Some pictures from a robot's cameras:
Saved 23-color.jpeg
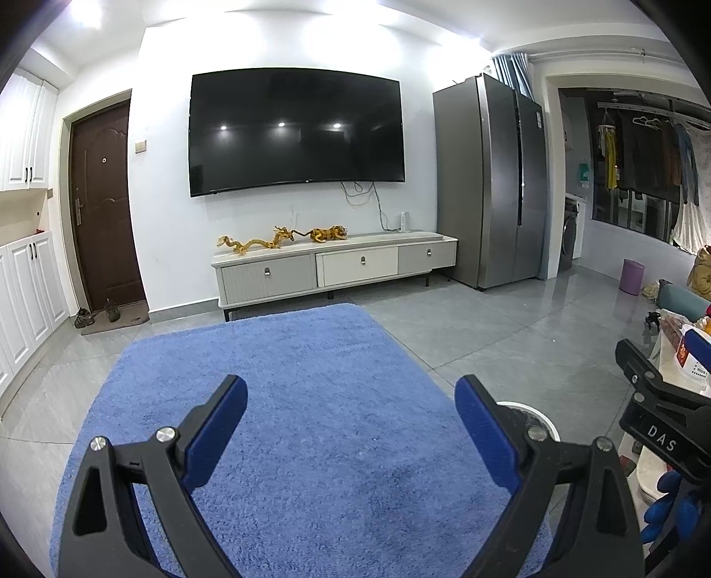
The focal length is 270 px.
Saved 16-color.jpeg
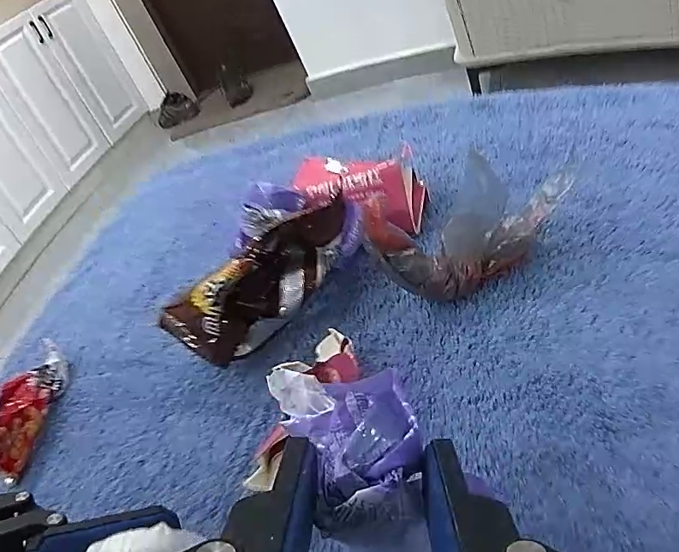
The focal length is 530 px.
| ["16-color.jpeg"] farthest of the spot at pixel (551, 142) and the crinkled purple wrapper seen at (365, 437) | The spot at pixel (551, 142). |
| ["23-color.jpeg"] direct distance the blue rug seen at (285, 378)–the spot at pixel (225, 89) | 1.81 meters. |
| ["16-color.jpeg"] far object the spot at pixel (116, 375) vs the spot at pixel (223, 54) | The spot at pixel (223, 54). |
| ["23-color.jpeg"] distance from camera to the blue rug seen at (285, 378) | 0.40 meters. |
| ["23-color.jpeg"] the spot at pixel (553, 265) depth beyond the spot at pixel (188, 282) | 0.58 meters. |
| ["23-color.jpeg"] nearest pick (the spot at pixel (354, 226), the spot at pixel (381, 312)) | The spot at pixel (381, 312). |
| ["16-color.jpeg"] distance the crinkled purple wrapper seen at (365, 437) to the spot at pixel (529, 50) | 1.37 meters. |
